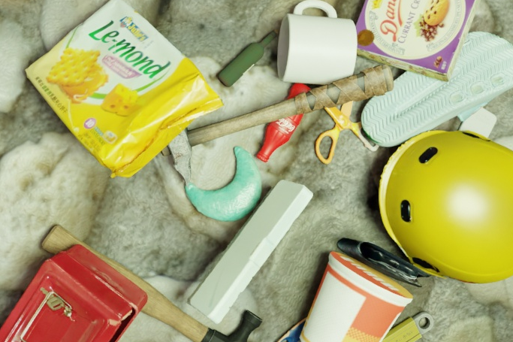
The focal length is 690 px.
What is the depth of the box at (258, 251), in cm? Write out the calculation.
Endpoints: (299, 184), (202, 313)
Real span: about 20.7 cm
Apparent span = sqrt((299 - 202)^2 + (313 - 184)^2) = 161 px
Depth = focal length * real span / apparent span = 690 * 20.7 / 161 = 88.7 cm
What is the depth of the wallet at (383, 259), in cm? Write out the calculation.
Endpoints: (336, 242), (420, 285)
Real span: about 13.1 cm
Apparent span = sqrt((420 - 336)^2 + (285 - 242)^2) = 94 px
Depth = focal length * real span / apparent span = 690 * 13.1 / 94 = 96.2 cm
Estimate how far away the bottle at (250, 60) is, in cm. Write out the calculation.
Endpoints: (220, 82), (276, 31)
Real span: about 10.4 cm
Apparent span = sqrt((276 - 220)^2 + (82 - 31)^2) = 76 px
Depth = focal length * real span / apparent span = 690 * 10.4 / 76 = 94.4 cm
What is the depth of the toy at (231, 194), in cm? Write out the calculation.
Endpoints: (194, 207), (255, 161)
Real span: about 10.6 cm
Apparent span = sqrt((255 - 194)^2 + (207 - 161)^2) = 76 px
Depth = focal length * real span / apparent span = 690 * 10.6 / 76 = 96.2 cm
